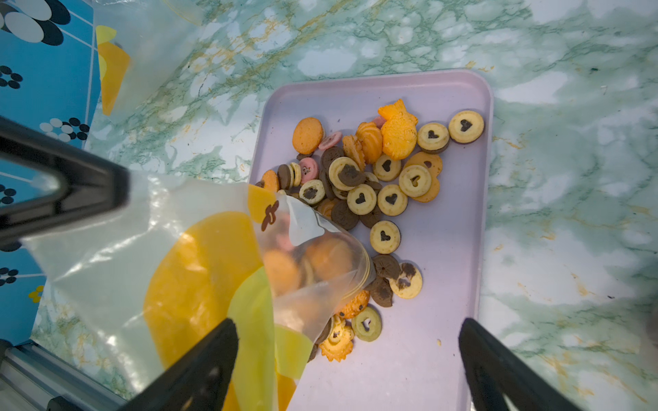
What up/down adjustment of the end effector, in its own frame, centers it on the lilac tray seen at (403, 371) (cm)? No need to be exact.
down: 14 cm
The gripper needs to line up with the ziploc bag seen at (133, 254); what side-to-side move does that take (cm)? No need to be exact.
left: 8 cm
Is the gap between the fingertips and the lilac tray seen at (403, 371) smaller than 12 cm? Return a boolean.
false
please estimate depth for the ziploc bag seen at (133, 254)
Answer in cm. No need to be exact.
9 cm
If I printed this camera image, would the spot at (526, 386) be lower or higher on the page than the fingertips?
lower
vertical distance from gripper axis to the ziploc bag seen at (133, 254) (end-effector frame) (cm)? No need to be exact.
up: 3 cm
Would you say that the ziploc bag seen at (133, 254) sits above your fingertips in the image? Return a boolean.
true
